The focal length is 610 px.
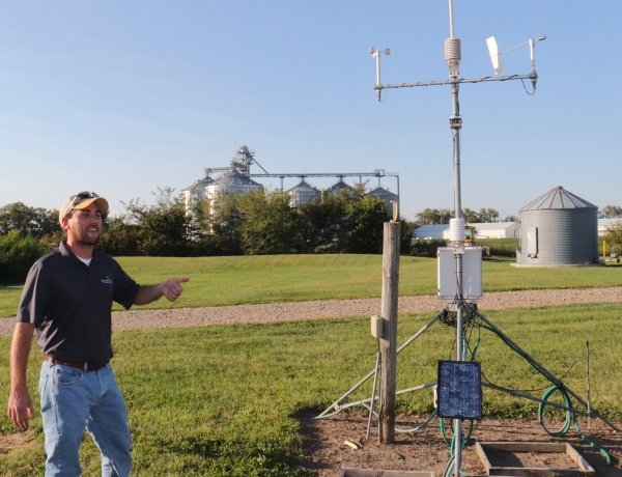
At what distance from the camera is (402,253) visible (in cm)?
5206

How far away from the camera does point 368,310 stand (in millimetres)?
14219

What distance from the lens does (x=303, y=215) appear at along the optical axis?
5747 centimetres

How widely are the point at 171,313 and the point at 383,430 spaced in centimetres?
1018

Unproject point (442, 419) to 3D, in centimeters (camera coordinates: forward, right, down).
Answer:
(510, 110, 152)

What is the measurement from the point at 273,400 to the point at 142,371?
2.37m

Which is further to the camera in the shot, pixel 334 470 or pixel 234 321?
pixel 234 321

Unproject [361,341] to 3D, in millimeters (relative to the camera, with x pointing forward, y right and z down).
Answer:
(9930, 820, 1683)

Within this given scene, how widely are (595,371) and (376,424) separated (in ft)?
11.5

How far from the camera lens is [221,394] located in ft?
21.8

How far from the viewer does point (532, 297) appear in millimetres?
16297

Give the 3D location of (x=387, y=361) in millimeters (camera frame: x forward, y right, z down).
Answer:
(5121, 641, 1034)

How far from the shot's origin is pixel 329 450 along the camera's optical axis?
197 inches

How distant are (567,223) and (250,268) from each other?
18.0m

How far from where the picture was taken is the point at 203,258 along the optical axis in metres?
42.4

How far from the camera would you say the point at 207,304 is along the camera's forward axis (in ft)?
52.3

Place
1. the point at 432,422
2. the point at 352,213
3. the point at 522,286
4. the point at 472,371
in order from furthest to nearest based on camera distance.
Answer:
the point at 352,213 → the point at 522,286 → the point at 432,422 → the point at 472,371

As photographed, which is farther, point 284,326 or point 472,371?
point 284,326

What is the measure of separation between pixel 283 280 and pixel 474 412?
69.5ft

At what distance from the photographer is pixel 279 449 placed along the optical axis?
193 inches

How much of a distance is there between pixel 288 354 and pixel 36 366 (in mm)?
3479

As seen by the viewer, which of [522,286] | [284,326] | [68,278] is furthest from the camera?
[522,286]

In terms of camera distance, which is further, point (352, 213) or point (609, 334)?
point (352, 213)
